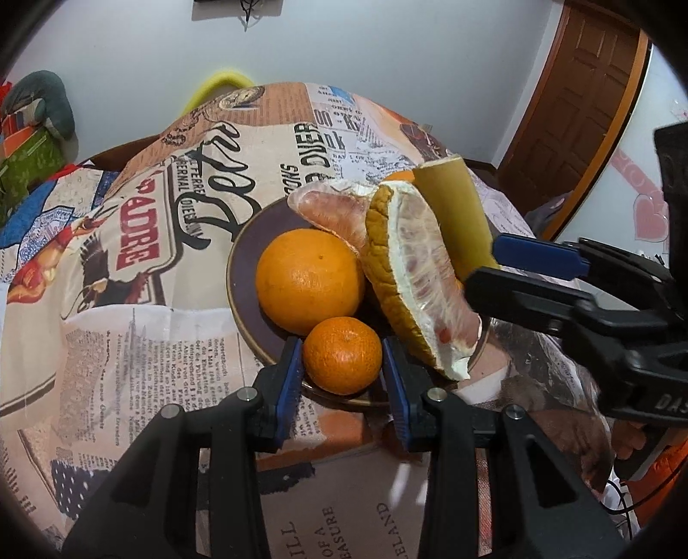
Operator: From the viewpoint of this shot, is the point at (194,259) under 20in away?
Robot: yes
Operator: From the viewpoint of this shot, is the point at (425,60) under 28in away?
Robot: no
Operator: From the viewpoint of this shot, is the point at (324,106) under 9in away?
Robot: no
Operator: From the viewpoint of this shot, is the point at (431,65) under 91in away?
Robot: yes
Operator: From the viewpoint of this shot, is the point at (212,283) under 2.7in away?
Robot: no
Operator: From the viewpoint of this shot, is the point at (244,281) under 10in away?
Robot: yes
